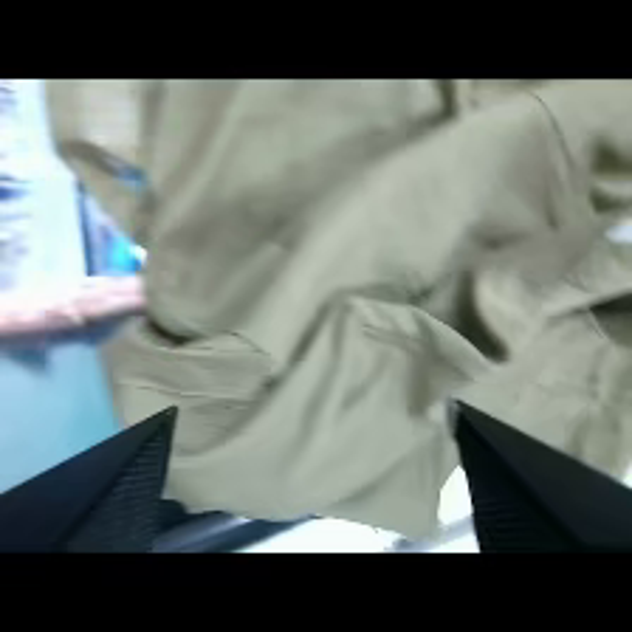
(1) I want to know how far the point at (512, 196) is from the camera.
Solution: roughly 36.8 cm
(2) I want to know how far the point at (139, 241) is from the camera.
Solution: roughly 34.0 cm
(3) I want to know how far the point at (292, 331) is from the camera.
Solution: roughly 33.3 cm
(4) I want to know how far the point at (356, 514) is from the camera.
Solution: roughly 38.3 cm
